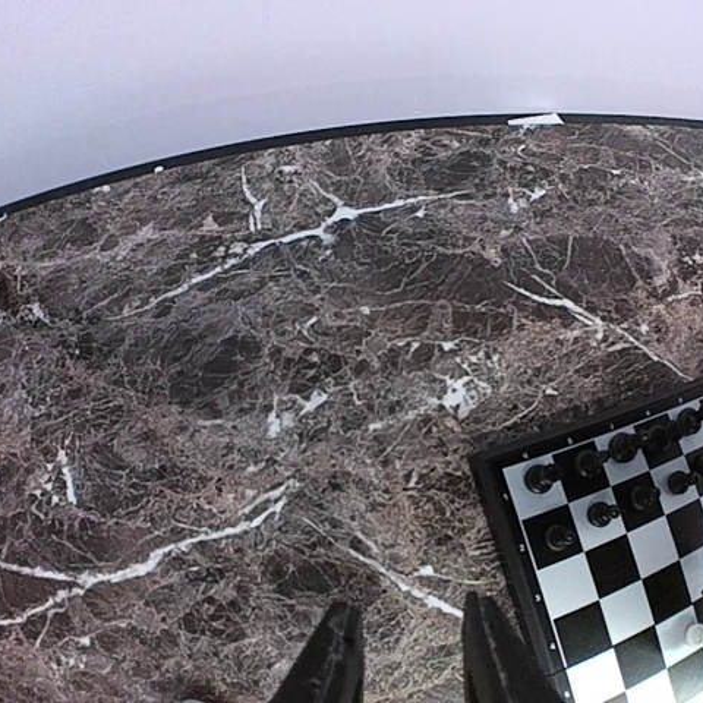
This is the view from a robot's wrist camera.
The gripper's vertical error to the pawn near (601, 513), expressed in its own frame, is 11 cm down.
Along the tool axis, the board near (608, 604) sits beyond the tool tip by 11 cm.
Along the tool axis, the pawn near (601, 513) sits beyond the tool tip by 15 cm.
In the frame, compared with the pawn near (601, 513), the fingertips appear lower.
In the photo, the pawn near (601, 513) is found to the right of the gripper.
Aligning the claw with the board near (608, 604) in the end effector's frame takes 12 cm right and 15 cm down.
